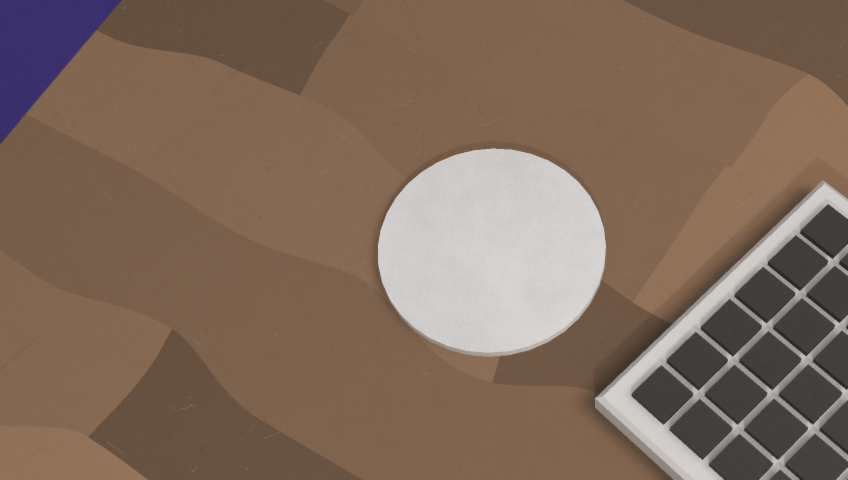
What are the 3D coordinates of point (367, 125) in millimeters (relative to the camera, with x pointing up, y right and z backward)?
(50, -24, -602)

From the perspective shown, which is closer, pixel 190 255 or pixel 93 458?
pixel 93 458

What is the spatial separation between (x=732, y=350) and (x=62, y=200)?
0.289m

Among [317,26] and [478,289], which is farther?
[317,26]

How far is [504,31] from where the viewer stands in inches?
24.28

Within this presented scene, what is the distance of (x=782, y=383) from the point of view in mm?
515

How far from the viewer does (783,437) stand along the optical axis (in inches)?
19.78

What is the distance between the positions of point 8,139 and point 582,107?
0.254 metres

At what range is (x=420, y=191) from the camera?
1.901 ft

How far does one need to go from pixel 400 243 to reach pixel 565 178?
2.90 inches

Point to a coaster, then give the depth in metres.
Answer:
(492, 252), 0.563 metres

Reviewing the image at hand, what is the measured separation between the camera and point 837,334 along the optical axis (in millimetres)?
521

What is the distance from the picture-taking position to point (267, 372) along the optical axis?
0.553 m

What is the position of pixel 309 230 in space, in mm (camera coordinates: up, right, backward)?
(4, -48, -581)

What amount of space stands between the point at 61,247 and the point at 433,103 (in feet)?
0.559

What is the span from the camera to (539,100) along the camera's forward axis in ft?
1.963

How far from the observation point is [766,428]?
19.86 inches
